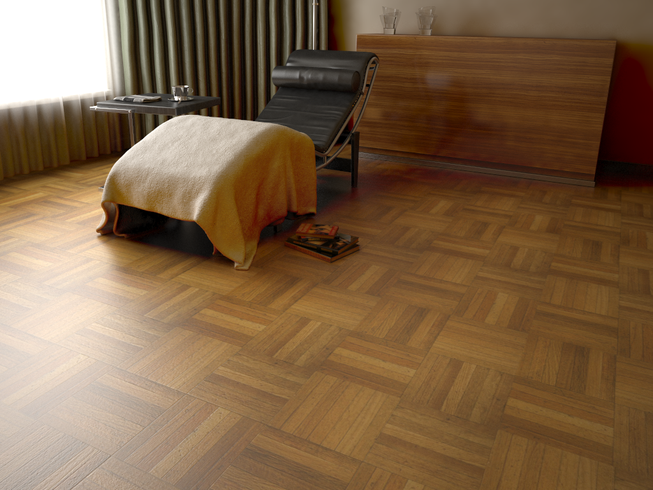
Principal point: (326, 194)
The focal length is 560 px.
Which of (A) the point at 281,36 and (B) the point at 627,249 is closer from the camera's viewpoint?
(B) the point at 627,249

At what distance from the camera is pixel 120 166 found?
250 centimetres

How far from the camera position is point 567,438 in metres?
1.39

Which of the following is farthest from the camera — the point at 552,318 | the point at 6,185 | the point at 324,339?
the point at 6,185

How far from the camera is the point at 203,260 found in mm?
2379

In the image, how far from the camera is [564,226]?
2.86 meters

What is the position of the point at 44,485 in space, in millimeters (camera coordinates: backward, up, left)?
(-1220, -631, 611)

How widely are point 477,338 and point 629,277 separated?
89 cm

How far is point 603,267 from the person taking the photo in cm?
239

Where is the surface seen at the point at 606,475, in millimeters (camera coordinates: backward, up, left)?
(-1275, -637, -634)

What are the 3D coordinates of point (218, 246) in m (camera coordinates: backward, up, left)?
(-2.30, -0.21, 0.44)

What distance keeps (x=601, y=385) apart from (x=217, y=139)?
69.2 inches

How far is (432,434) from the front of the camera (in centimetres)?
139

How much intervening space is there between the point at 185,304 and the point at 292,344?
18.3 inches

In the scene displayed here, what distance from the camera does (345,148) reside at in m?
4.56

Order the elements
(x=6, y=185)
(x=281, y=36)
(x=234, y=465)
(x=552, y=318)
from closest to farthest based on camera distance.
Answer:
(x=234, y=465), (x=552, y=318), (x=6, y=185), (x=281, y=36)

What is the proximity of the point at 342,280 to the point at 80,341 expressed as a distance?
0.96 m

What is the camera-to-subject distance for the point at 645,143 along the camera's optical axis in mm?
3761

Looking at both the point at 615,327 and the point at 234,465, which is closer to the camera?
the point at 234,465

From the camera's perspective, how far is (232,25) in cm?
421

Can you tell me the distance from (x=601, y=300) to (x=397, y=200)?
134cm

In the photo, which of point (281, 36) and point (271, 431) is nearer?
point (271, 431)

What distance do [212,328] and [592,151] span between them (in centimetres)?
272
